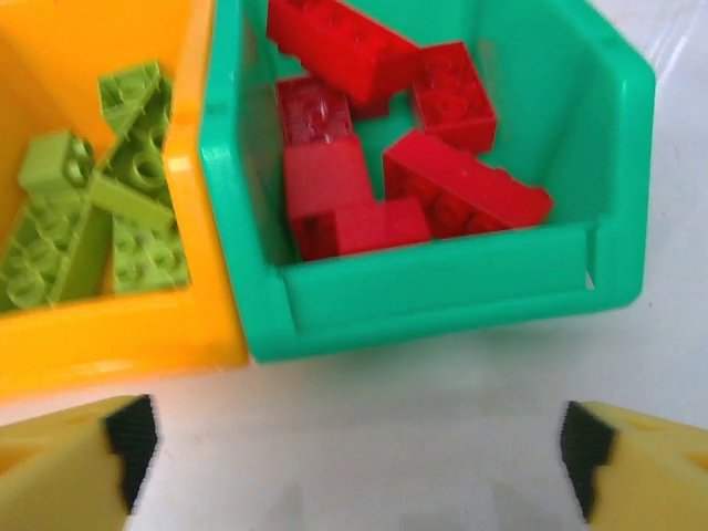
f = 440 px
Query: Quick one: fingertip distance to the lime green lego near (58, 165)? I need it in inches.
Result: 7.2
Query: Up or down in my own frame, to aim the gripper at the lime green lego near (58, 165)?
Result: up
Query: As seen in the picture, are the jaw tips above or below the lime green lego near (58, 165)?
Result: below
